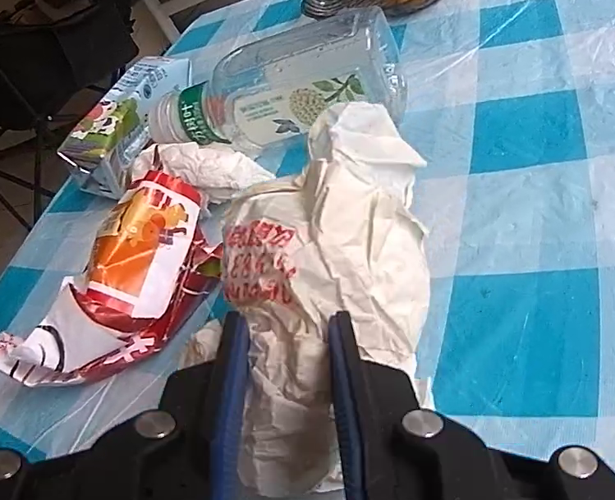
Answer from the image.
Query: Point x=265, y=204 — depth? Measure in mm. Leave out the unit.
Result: 139
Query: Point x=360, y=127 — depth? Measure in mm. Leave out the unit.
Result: 152
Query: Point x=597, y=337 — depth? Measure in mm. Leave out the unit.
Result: 141
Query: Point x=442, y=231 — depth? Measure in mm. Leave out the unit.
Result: 202
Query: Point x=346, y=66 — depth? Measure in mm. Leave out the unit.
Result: 235
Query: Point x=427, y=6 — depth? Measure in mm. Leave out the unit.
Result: 339
